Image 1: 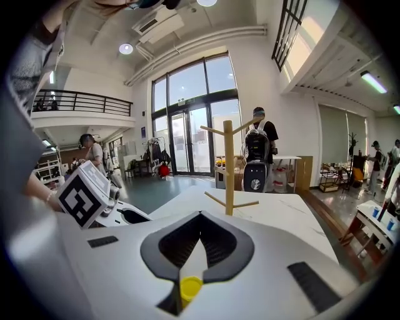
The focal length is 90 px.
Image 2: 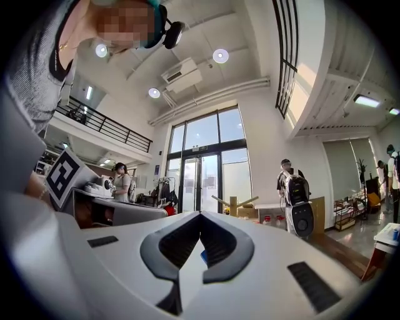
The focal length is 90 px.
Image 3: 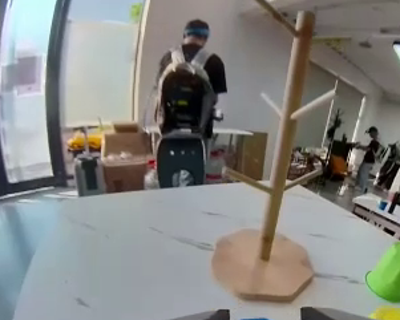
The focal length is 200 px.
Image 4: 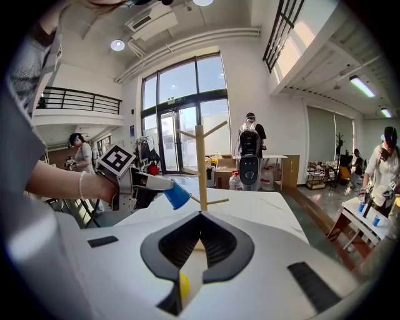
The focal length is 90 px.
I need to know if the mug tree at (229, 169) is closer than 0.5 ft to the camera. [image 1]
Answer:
no
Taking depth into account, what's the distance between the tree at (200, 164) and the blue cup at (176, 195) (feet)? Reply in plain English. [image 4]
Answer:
The distance separating the tree at (200, 164) and the blue cup at (176, 195) is roughly 0.3 ft.
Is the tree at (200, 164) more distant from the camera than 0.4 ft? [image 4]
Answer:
yes
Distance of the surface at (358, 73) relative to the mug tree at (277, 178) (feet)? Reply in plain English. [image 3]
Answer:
Measured in 3D, the distance from the mug tree at (277, 178) to the surface at (358, 73) is 18.4 ft.
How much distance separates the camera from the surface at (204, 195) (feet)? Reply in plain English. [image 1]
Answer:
The camera depth at the surface at (204, 195) is 1.8 ft.
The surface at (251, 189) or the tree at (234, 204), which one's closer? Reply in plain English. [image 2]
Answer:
Comparing the tree at (234, 204) with the surface at (251, 189), the nearer to the camera is the tree at (234, 204).
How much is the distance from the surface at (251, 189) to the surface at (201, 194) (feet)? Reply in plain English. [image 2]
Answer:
From the surface at (251, 189) to the surface at (201, 194) it is 5.3 ft.
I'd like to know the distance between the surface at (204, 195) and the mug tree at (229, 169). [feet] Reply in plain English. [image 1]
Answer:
The distance from the surface at (204, 195) to the mug tree at (229, 169) is 1.3 ft.
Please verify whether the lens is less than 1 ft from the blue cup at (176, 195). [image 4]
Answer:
yes
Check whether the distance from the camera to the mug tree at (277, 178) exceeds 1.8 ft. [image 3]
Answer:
no
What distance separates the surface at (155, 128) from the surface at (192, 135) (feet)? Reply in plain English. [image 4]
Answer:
The surface at (155, 128) and the surface at (192, 135) are 12.1 ft apart.
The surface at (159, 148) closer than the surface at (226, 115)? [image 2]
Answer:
no
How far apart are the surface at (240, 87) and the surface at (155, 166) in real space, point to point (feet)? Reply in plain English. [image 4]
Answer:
The distance separating the surface at (240, 87) and the surface at (155, 166) is roughly 12.1 ft.
